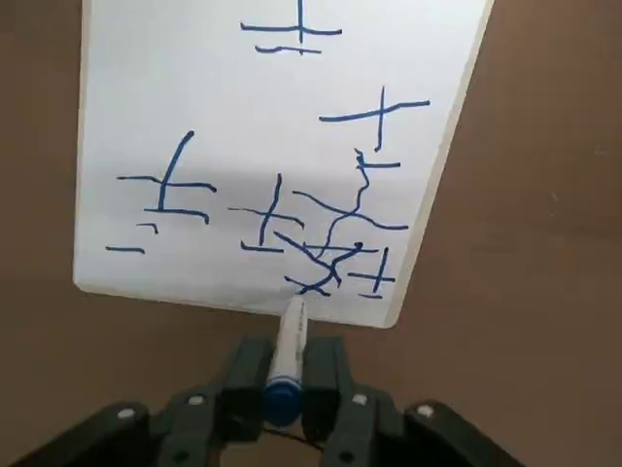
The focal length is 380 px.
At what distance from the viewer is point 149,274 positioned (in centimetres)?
24.5

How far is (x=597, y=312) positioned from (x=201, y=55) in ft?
1.159

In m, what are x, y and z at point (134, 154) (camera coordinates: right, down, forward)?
(-0.106, -0.049, 0.221)

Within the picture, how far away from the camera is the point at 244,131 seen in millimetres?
225

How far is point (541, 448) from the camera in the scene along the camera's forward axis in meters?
0.350

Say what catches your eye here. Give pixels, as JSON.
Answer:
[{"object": "blue pen", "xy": [288, 351]}]

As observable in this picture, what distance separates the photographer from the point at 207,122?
0.221m

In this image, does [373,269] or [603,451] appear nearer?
[373,269]

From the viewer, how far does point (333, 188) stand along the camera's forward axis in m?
0.244

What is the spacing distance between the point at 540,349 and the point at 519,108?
0.651 feet

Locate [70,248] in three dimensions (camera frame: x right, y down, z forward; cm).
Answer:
(-15.3, 0.7, 23.4)

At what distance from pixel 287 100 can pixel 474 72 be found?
0.119 m

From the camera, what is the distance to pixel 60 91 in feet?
0.679

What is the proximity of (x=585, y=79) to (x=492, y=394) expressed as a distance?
0.825 ft

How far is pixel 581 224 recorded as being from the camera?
0.916 ft

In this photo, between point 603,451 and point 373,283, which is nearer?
point 373,283

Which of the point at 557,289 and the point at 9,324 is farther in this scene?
the point at 557,289

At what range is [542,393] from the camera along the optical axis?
0.328 meters
